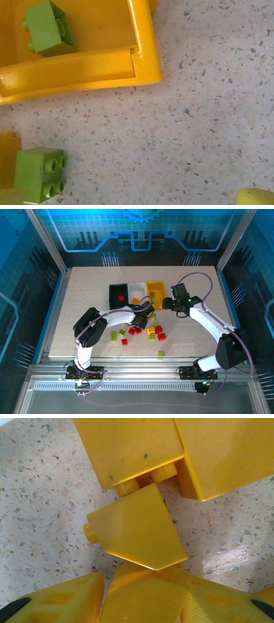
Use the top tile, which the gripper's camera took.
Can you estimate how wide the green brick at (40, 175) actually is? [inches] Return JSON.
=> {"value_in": 1.3}
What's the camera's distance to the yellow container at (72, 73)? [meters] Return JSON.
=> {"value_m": 0.202}
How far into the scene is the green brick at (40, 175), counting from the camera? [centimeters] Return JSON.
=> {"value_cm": 20.8}
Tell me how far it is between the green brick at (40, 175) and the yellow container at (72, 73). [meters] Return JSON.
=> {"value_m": 0.068}
